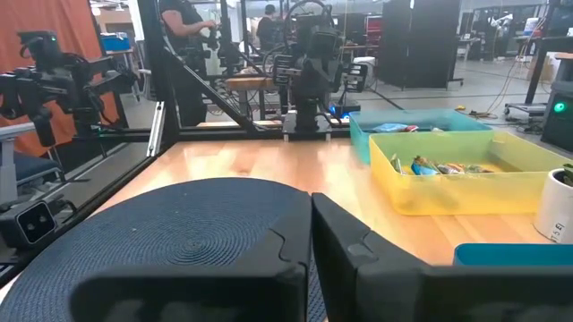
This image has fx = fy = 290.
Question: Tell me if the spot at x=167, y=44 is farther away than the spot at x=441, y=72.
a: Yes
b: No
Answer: b

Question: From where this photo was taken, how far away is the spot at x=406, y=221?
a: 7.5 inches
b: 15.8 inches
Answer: b

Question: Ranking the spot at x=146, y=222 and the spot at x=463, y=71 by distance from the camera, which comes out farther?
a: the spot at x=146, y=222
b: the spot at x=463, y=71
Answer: b

